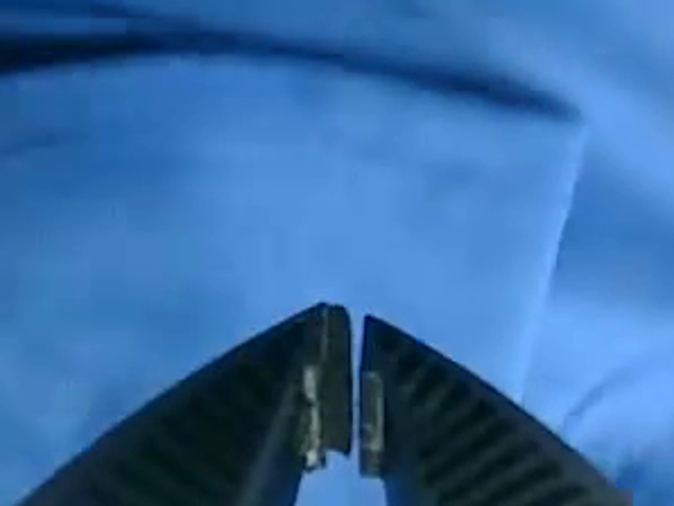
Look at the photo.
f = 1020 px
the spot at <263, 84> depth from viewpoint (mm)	155
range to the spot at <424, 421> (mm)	111
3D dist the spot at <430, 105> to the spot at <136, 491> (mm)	79
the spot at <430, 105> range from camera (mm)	155
